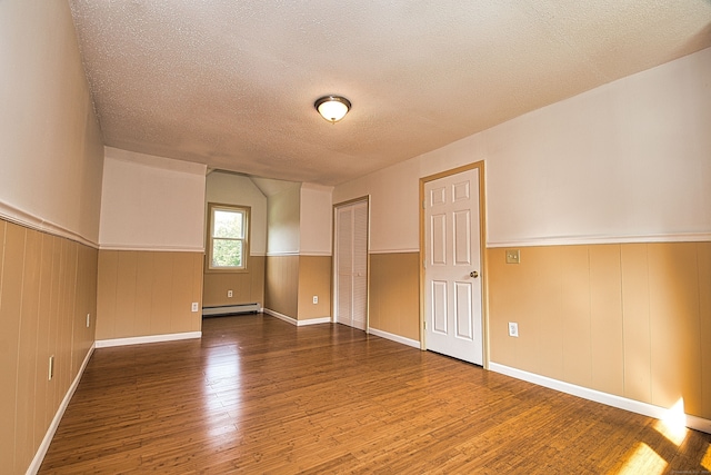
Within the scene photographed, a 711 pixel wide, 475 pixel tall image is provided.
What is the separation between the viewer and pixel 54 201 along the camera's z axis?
174 centimetres

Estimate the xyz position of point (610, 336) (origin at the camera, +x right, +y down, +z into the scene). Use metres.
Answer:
(1.81, 0.70, 2.32)

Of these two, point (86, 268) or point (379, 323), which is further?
point (379, 323)

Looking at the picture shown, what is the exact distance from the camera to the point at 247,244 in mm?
6262

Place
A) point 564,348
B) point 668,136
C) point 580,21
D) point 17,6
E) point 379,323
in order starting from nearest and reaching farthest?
point 17,6 → point 580,21 → point 668,136 → point 564,348 → point 379,323

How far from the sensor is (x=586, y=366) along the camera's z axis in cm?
244

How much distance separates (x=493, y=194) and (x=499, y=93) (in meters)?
0.93

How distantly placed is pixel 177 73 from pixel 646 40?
3.00 metres

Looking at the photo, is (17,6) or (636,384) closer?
(17,6)

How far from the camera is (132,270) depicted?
397 centimetres

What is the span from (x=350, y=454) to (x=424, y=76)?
2404 mm

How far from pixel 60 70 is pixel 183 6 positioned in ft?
2.37

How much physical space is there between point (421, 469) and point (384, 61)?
2.35 metres

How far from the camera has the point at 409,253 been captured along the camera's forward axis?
403 cm

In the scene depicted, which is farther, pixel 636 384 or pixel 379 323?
pixel 379 323

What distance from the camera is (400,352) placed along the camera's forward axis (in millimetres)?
3699

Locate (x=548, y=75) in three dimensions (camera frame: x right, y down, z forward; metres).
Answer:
(1.36, -1.14, 2.30)

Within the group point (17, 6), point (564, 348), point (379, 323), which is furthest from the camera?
point (379, 323)

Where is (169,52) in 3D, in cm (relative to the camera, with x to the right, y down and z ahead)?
(-118, -117, 207)

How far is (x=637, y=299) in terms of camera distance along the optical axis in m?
2.21

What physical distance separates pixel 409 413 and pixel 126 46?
9.70ft

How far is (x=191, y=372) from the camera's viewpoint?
9.78 feet

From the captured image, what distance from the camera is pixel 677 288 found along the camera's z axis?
205 cm
